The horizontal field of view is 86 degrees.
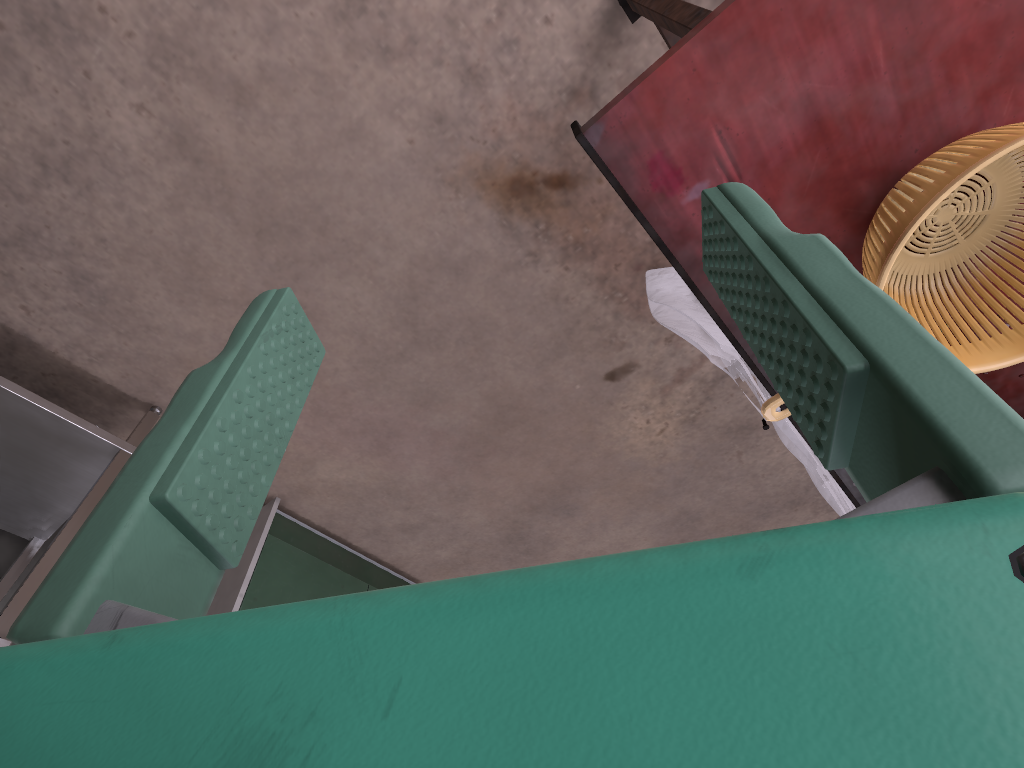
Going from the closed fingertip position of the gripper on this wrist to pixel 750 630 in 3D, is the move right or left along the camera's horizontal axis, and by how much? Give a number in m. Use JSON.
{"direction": "right", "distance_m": 0.022}

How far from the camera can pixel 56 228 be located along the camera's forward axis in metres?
1.384

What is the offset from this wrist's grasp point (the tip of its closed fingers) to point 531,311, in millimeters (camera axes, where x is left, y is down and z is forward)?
(-60, -179, 1426)

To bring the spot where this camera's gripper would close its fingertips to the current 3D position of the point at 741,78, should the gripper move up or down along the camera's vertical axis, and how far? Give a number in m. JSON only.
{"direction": "up", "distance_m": 0.214}

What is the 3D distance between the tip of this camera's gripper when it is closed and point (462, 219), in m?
1.315

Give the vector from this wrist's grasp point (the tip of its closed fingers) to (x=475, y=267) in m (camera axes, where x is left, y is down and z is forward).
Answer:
(0.094, -0.285, 1.335)

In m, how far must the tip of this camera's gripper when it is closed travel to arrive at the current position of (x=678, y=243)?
0.425

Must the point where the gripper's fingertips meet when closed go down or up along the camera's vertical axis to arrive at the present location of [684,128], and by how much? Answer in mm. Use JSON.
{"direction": "up", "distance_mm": 185}

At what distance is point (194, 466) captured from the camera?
98 millimetres

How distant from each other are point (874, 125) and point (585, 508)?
5.967 feet

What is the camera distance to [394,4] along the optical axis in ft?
3.634

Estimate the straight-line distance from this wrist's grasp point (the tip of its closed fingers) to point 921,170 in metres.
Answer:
0.466

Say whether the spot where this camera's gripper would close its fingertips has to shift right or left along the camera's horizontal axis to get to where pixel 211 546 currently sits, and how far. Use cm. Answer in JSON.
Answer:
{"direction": "left", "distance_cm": 5.0}

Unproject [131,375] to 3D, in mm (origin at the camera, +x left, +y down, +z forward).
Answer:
(1160, -26, 1681)

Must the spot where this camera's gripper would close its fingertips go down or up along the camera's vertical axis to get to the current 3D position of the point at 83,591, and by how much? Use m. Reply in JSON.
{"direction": "down", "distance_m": 0.056}

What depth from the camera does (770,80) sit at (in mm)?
437

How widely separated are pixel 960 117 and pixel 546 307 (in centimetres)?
113.9

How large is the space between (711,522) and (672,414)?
2.129 ft

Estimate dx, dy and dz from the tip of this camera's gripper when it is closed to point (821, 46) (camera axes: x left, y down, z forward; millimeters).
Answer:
(-241, -231, 279)

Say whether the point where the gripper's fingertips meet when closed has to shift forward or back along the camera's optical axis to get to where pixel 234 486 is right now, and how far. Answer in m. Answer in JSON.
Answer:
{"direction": "back", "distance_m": 0.038}
